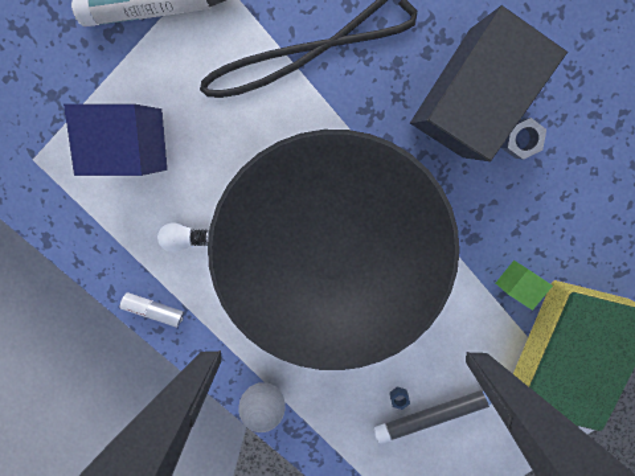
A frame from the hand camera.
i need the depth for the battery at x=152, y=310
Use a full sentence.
The scene depth at the battery at x=152, y=310 is 0.333 meters.
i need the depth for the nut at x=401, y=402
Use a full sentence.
The scene depth at the nut at x=401, y=402 is 0.362 meters.
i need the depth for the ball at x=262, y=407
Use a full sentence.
The scene depth at the ball at x=262, y=407 is 0.328 meters.
